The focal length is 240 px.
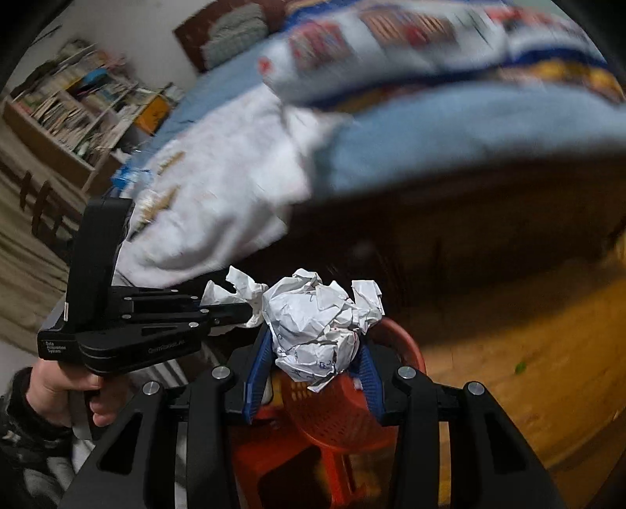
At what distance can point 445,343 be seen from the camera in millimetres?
542

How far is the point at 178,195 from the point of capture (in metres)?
0.398

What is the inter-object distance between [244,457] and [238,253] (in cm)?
33.1

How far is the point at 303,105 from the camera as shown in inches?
9.25

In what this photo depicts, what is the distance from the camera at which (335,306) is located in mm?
108

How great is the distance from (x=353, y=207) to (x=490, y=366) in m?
0.569

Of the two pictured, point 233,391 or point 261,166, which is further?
point 261,166

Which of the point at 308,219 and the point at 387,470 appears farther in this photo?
the point at 387,470

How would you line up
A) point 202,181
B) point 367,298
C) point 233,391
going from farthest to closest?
1. point 202,181
2. point 367,298
3. point 233,391

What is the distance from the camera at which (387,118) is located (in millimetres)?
205

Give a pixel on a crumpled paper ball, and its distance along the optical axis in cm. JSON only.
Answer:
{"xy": [316, 325], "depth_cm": 10.2}

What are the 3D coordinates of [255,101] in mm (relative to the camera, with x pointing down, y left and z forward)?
(-410, 141, 475)

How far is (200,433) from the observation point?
49 mm

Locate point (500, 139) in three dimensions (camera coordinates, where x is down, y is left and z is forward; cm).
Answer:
(-12.7, -18.6, 15.7)

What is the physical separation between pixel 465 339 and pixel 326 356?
602 millimetres

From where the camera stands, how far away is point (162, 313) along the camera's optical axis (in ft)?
0.478

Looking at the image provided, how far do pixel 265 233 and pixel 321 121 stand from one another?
137 mm

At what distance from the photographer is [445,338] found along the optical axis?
0.546 meters

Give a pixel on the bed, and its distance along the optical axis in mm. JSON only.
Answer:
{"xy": [404, 143], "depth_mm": 195}
